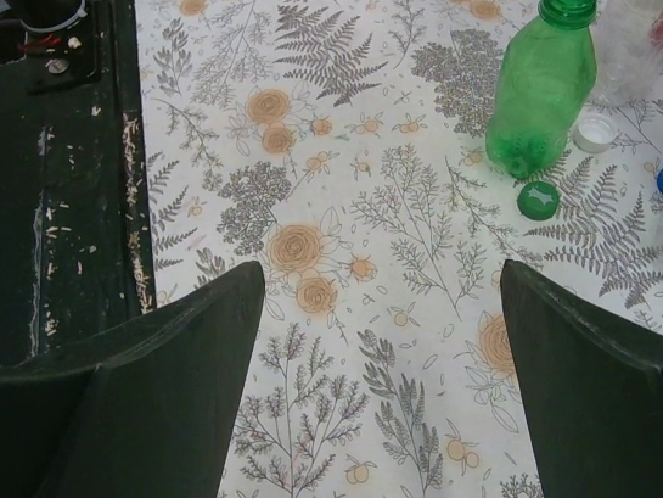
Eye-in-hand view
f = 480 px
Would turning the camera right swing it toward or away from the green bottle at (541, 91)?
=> Toward.
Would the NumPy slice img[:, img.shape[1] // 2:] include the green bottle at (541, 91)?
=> Yes.
